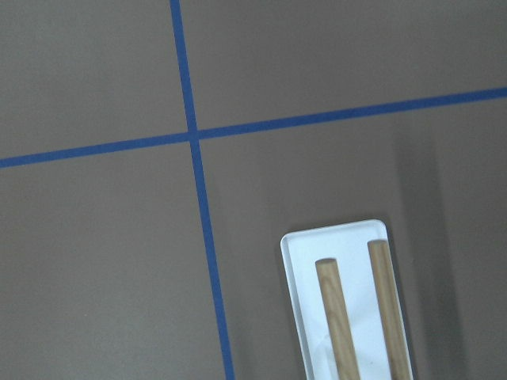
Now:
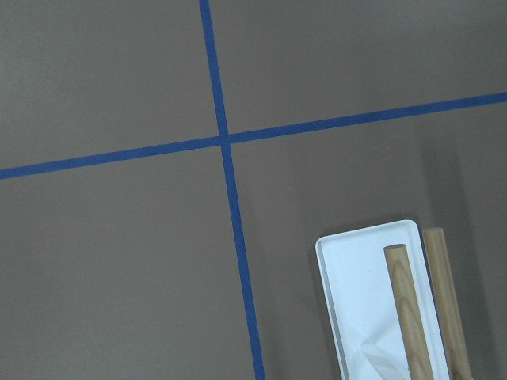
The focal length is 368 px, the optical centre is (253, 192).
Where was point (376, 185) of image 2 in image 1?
[345, 183]
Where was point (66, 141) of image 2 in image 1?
[45, 136]
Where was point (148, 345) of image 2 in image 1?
[125, 327]
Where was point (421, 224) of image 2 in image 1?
[391, 224]
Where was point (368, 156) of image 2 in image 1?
[338, 153]
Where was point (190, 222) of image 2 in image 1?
[161, 216]
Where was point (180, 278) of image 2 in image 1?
[152, 268]
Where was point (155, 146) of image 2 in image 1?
[127, 142]
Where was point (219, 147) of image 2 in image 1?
[187, 143]
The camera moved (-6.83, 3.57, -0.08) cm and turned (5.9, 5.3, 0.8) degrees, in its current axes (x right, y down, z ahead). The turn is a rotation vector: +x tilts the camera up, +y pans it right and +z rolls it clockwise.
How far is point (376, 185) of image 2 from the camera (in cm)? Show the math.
Same point in image 1: (345, 183)
Lens distortion: small
Without the rotation = (345, 183) rotated by (-5.9, -5.3, -0.8) degrees = (310, 220)
Disparity in x = 310 - 376 = -66 px
Pixels from centre = 310 - 253 = 57 px
Depth = (focal length · move right - pixels from centre · move ahead) / disparity = (368 · (-6.83) - 57 · (-0.08)) / (-66) = (-2513.44 - (-4.56)) / (-66) = -2508.88 / (-66) = 38.0 cm
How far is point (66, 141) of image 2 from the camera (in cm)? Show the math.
Same point in image 1: (45, 136)
Lens distortion: small
Without the rotation = (45, 136) rotated by (-5.9, -5.3, -0.8) degrees = (-1, 175)
Disparity in x = -1 - 66 = -67 px
Pixels from centre = -1 - 253 = -254 px
Depth = (focal length · move right - pixels from centre · move ahead) / disparity = (368 · (-6.83) - (-254) · (-0.08)) / (-67) = (-2513.44 - 20.32) / (-67) = -2533.76 / (-67) = 37.8 cm
